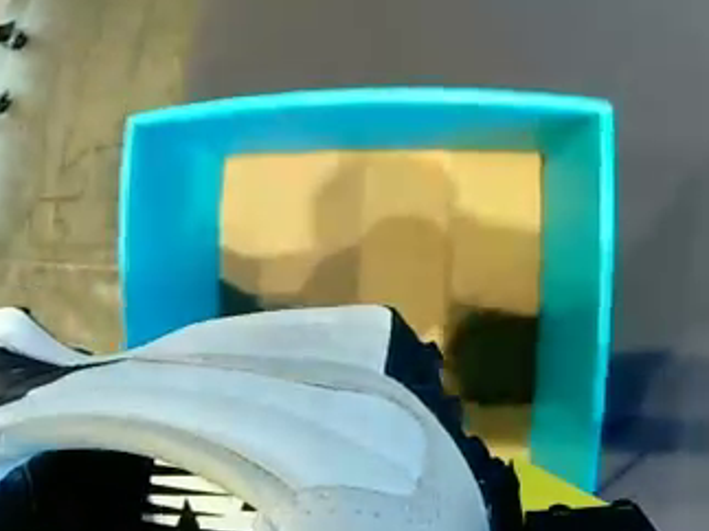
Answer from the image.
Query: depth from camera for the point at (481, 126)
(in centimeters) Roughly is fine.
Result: 29
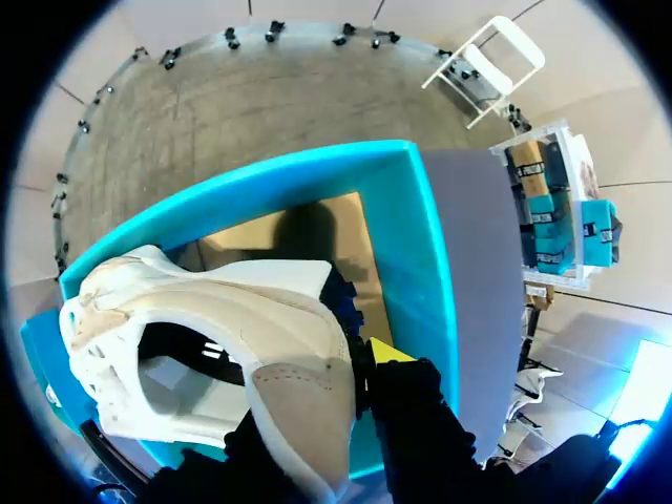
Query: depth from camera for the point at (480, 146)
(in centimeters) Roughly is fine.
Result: 125
